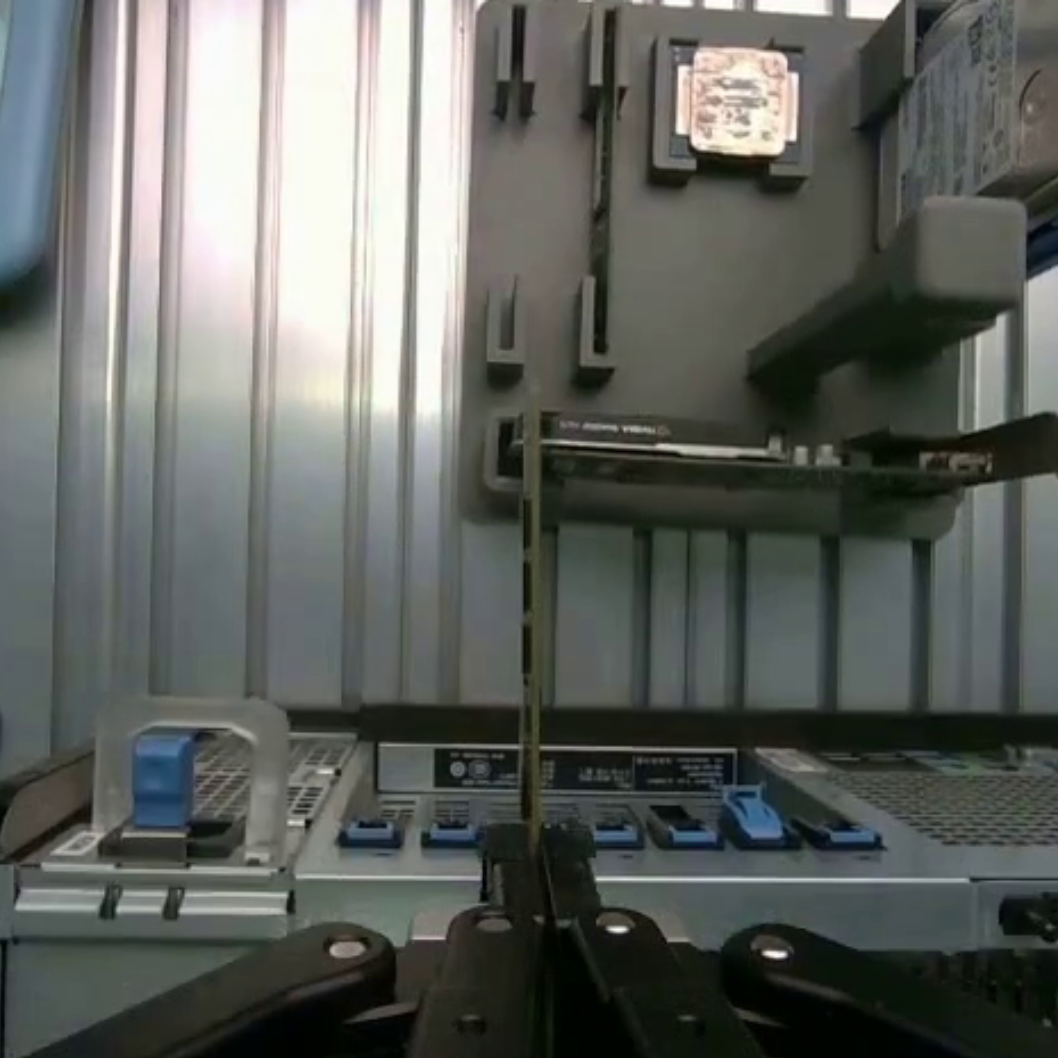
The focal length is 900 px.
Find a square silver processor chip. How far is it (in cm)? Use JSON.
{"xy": [742, 108], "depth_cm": 35.6}
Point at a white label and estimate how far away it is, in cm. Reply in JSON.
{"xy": [959, 103], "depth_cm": 30.4}
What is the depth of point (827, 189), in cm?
36.9
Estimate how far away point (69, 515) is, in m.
0.366
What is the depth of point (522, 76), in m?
0.355
